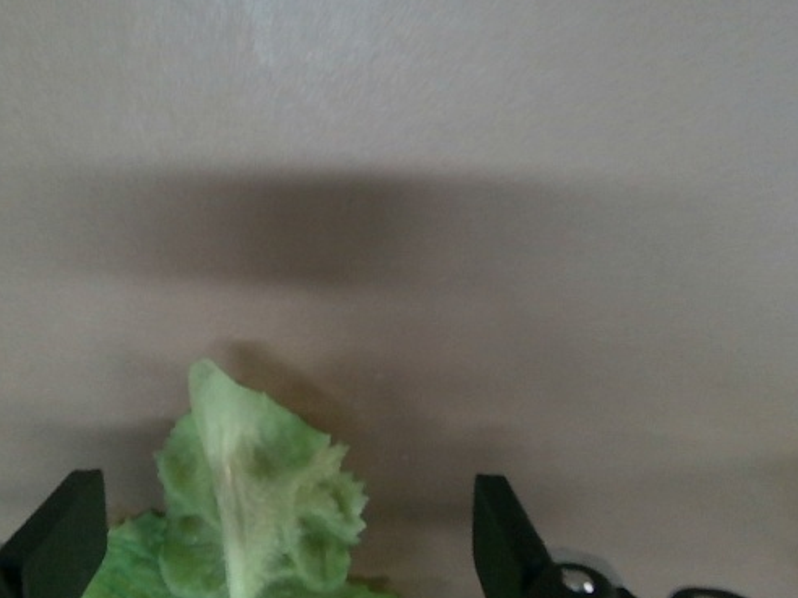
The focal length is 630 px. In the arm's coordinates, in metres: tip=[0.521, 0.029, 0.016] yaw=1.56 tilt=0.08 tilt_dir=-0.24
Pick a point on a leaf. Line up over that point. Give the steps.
Leaf: pixel (244, 529)
Spot straight below the gripper: (295, 484)
Offset right in the picture ≈ -0.014 m
Offset up in the picture ≈ -0.011 m
Picture right, in the arm's axes = (cos(yaw), sin(yaw)) = (cos(1.56), sin(1.56)) = (0.011, 1.000)
Picture up, in the arm's axes = (-sin(yaw), cos(yaw)) = (-1.000, 0.011)
Move = offset right * picture right + offset up * picture up = -0.014 * (0.011, 1.000) + (-0.011) * (-1.000, 0.011) = (0.011, -0.014) m
Target = tip + move = (0.521, 0.029) + (0.011, -0.014) = (0.532, 0.015) m
Distance to move = sqrt(0.011^2 + (-0.014)^2) = 0.018 m
Lined up before moving (within 0.02 m)? 0.018 < 0.02, so yes
